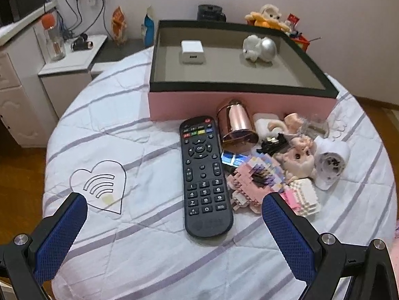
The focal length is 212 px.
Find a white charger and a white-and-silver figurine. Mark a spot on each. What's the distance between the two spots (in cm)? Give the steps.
White charger: pixel (192, 52), depth ≈ 35.6 cm
White-and-silver figurine: pixel (260, 48), depth ≈ 35.0 cm
Difference across the image ≈ 13.0 cm
Depth difference = 35.6 − 35.0 = 0.6 cm
Total distance = √(difference across the image² + depth difference²) = √(13.0² + 0.6²) = 13.0 cm
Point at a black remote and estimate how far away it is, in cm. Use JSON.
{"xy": [204, 179], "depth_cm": 20.5}
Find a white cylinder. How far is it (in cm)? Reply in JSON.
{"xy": [332, 163], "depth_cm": 19.4}
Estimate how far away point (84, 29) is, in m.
1.10
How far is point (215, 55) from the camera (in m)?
0.40
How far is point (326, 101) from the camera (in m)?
0.25
